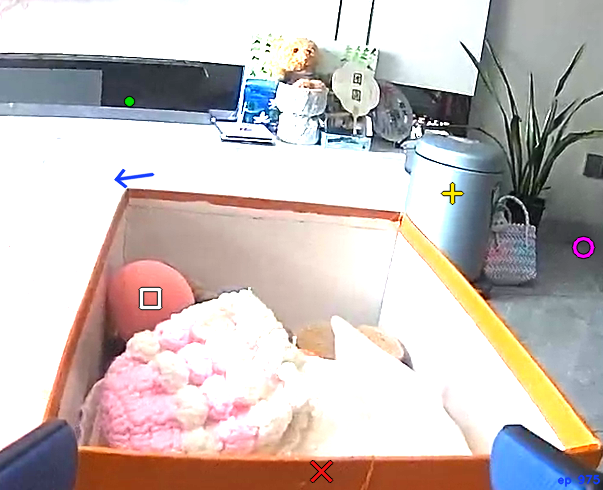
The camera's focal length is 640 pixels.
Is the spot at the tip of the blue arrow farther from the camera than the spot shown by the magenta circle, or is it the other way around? The spot shown by the magenta circle
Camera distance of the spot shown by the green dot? 1.80 m
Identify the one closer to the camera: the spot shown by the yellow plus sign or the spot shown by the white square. The spot shown by the white square
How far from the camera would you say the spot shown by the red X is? 0.21 m
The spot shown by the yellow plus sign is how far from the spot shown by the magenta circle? 0.93 m
